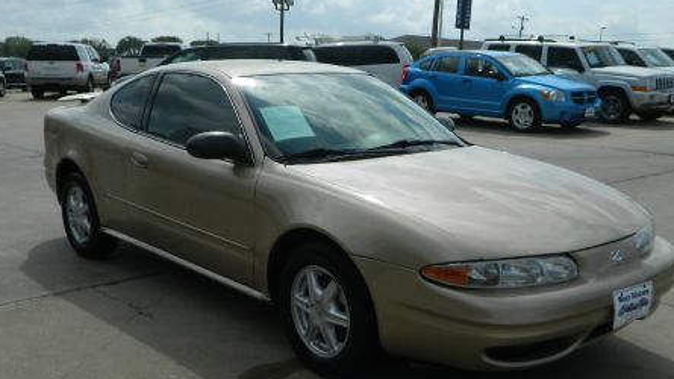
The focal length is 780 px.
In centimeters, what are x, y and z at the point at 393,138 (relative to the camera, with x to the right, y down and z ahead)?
(32, -29, 447)

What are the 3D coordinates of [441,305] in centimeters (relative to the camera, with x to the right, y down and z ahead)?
(42, 47, 315)

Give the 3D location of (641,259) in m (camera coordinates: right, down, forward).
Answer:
(1.42, 0.33, 3.63)

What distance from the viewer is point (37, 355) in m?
3.95

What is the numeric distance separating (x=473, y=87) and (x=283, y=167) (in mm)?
13106

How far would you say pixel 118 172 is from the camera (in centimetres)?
507

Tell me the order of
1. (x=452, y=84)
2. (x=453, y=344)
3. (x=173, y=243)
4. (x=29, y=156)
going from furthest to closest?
(x=452, y=84), (x=29, y=156), (x=173, y=243), (x=453, y=344)

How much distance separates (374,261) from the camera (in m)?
3.32

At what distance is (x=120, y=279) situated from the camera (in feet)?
17.2

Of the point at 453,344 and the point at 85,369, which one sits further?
the point at 85,369

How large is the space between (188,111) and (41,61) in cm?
2133

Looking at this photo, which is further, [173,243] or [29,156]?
[29,156]

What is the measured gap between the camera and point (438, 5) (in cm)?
3948

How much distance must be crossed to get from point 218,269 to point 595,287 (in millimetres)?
2030

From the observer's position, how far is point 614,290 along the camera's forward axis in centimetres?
335

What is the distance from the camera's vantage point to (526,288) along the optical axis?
3162 millimetres

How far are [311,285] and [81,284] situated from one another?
2.11 metres

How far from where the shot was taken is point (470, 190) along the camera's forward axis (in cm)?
369

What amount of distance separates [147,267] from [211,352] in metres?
1.67

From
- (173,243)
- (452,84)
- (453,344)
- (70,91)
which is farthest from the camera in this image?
(70,91)

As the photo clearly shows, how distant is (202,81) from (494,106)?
12160 millimetres

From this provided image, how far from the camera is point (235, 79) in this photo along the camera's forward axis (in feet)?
14.9
